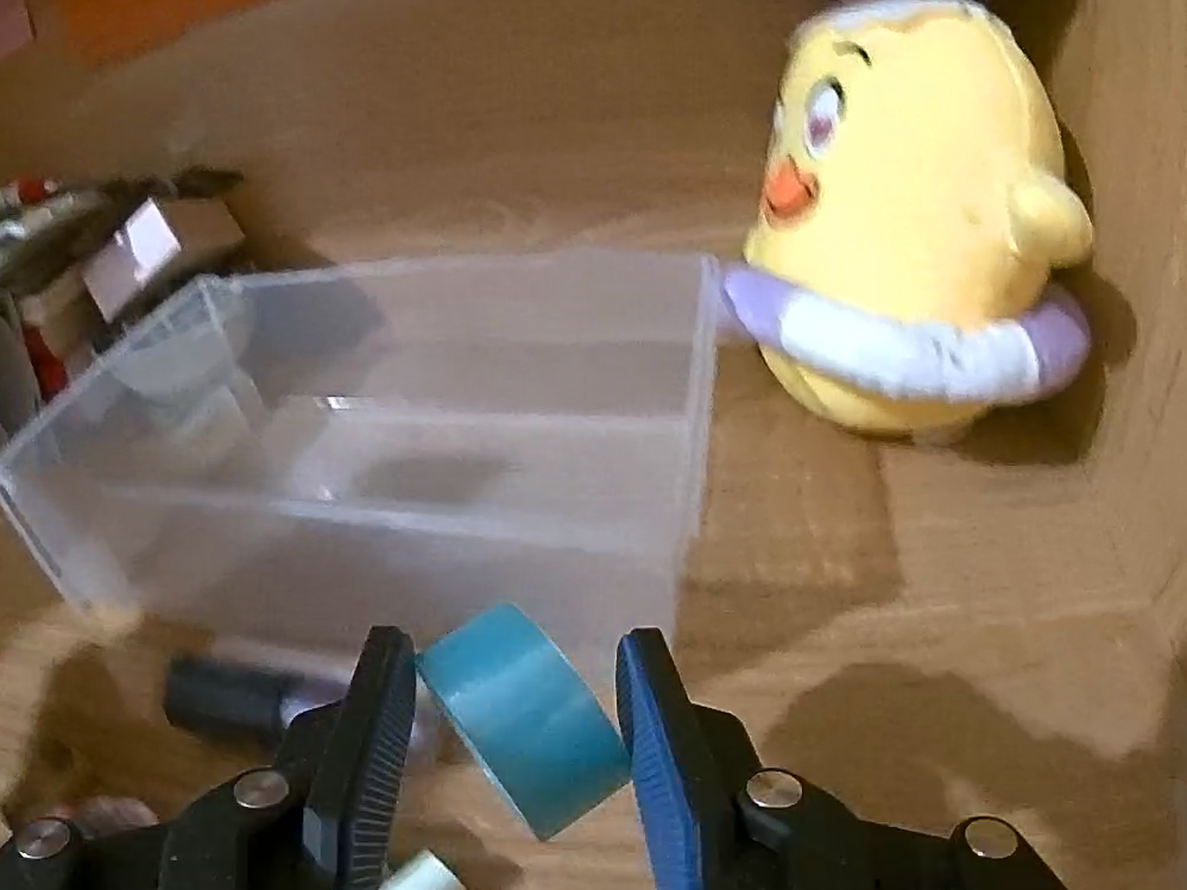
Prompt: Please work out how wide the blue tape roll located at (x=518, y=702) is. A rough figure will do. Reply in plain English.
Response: To fit around the blue tape roll located at (x=518, y=702), the fingers should spread 2 cm.

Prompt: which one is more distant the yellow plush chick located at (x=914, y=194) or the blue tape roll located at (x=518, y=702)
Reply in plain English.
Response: Given the yellow plush chick located at (x=914, y=194) and the blue tape roll located at (x=518, y=702), the farther one from the lens is the yellow plush chick.

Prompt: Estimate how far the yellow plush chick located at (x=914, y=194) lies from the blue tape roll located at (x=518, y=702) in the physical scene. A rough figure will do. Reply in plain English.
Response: As the crow flies, the blue tape roll located at (x=518, y=702) to the yellow plush chick located at (x=914, y=194) is 21 cm.

